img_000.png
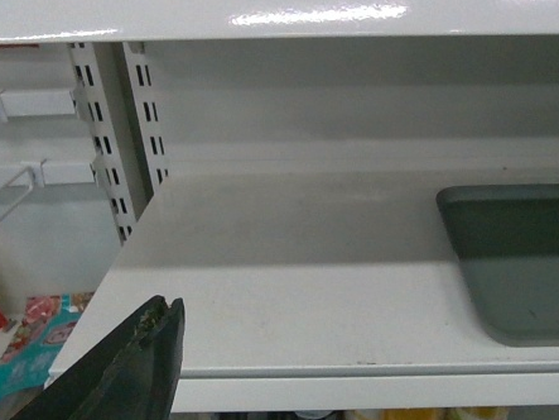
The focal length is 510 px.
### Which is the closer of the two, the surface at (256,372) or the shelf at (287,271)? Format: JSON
{"value": "surface at (256,372)"}

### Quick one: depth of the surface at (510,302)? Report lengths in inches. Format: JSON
{"value_in": 17.4}

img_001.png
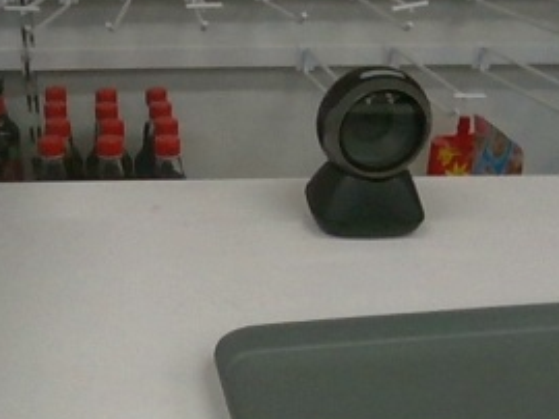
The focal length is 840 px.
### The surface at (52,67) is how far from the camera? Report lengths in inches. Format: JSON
{"value_in": 46.1}

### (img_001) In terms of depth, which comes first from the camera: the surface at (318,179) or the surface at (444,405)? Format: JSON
{"value": "surface at (444,405)"}

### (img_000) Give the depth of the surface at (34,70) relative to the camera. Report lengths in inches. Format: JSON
{"value_in": 25.4}

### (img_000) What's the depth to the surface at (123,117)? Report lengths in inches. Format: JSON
{"value_in": 27.5}

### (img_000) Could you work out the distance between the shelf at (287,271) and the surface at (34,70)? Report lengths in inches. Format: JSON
{"value_in": 15.8}

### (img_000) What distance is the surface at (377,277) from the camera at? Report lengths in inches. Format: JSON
{"value_in": 19.6}

